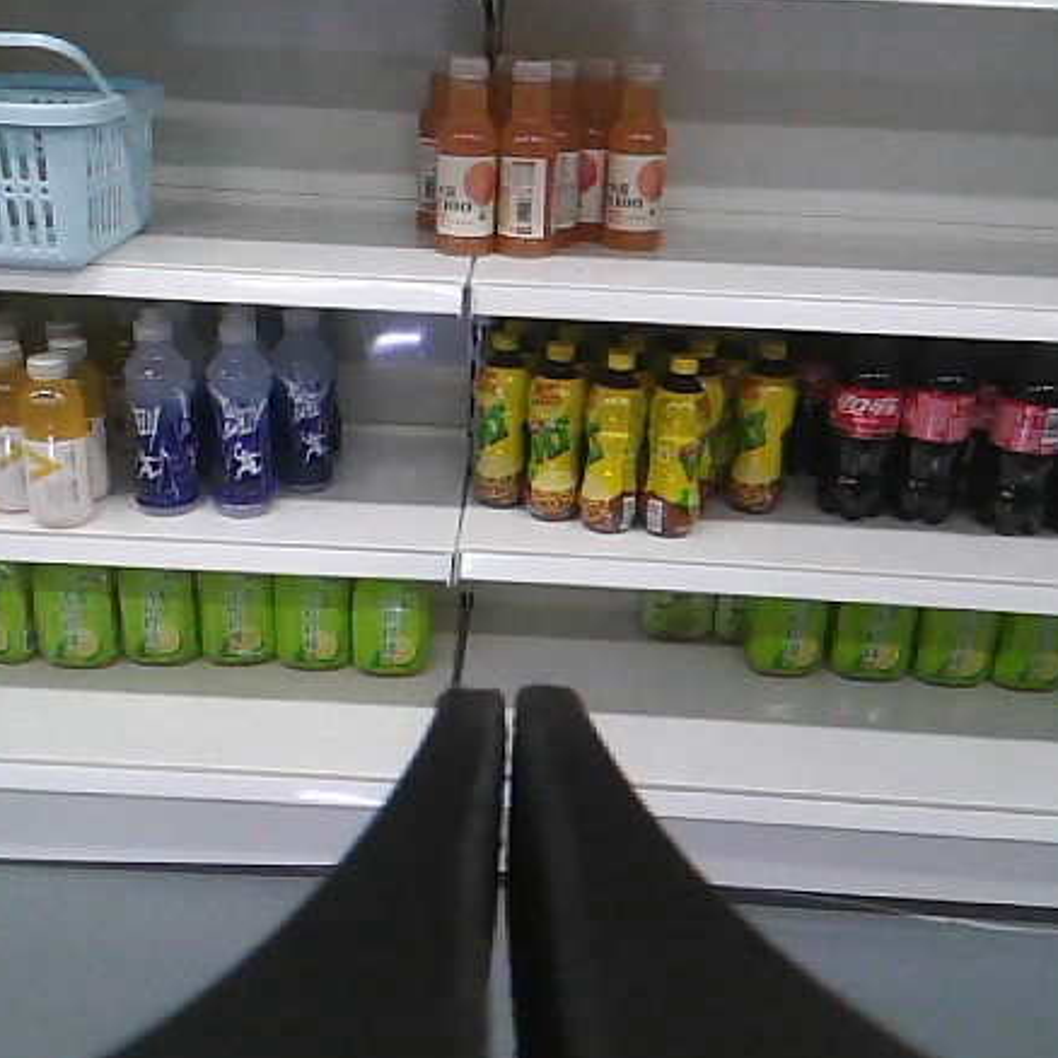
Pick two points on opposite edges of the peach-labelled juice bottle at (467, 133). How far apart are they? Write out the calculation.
Actual size ≈ 19.8 cm
Edges: (464, 255), (470, 57)
Apparent size = √((470 - 464)² + (255 - 57)²) = 198 px
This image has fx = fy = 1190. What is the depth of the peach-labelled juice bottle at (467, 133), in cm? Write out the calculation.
Depth = focal length × actual size / apparent size = 1190 × 19.8 / 198 = 119.0 cm
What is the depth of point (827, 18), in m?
1.395
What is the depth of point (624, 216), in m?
1.330
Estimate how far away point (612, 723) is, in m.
1.445
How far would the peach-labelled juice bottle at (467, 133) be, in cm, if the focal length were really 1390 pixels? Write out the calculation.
Depth = focal length × actual size / apparent size = 1390 × 19.8 / 198 = 139.0 cm
